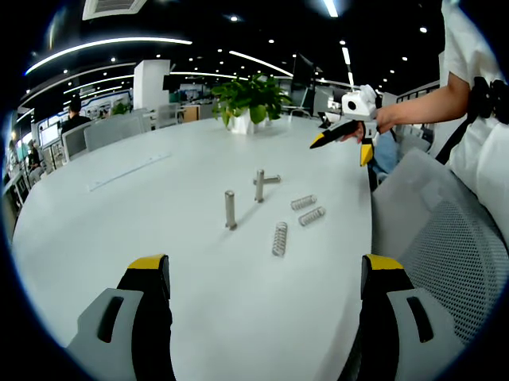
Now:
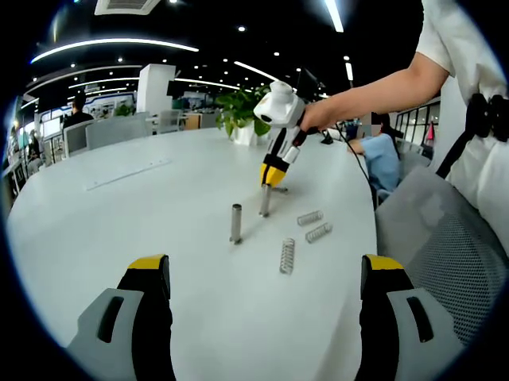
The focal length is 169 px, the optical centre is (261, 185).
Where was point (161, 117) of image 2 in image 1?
[158, 112]
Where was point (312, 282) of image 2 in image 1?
[304, 264]
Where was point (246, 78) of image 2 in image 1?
[243, 67]
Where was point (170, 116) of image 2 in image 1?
[168, 109]
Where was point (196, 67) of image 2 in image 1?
[190, 59]
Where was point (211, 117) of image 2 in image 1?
[208, 108]
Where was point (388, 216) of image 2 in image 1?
[385, 197]
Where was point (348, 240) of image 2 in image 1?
[342, 223]
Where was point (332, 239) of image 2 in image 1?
[327, 224]
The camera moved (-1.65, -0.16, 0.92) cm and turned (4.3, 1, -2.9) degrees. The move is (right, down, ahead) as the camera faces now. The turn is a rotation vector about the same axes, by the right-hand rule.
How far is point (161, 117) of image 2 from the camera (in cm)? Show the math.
Same point in image 1: (158, 112)
Lens distortion: too large to triangulate
Depth by eye ~ 257.7 cm
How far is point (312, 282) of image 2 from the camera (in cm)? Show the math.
Same point in image 1: (304, 264)
Lens distortion: too large to triangulate
Depth by eye ~ 16.9 cm
